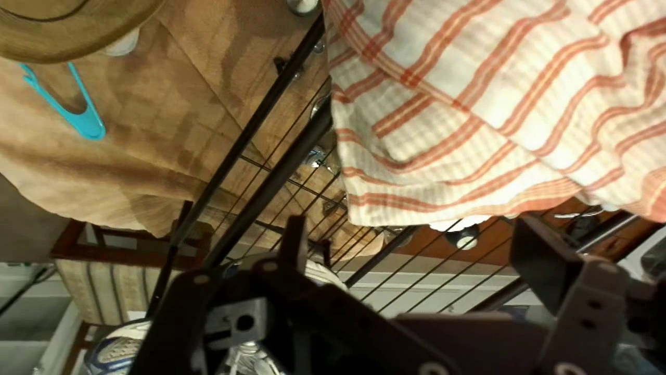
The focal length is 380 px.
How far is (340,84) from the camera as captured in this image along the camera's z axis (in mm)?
232

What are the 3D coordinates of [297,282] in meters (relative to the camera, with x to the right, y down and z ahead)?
(-0.011, 0.026, 0.106)

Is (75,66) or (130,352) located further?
(75,66)

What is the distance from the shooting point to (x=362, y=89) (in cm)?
22.1

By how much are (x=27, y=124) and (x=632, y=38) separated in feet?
2.39

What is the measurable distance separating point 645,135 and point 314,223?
556 mm

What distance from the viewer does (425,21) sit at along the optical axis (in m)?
0.20

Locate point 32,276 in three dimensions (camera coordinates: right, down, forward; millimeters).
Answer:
(-1419, 407, 1786)

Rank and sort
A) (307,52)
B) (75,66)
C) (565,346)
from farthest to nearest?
(75,66), (307,52), (565,346)

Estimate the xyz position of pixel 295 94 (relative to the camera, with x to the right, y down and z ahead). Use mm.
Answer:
(-60, -142, 572)

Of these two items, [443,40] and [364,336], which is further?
[443,40]

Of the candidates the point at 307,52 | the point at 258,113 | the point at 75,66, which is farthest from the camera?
the point at 75,66

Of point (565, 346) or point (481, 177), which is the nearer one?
point (565, 346)

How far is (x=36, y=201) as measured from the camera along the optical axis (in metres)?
0.66

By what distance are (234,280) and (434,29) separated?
0.16m

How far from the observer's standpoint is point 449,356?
0.265ft

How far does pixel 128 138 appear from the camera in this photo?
1.959ft

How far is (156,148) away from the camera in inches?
24.15

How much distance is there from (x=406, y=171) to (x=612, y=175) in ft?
0.45

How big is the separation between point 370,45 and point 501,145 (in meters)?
0.09

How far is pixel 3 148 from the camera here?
59.4 cm

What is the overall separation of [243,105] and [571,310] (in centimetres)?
53.9

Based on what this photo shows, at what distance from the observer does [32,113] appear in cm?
56.5
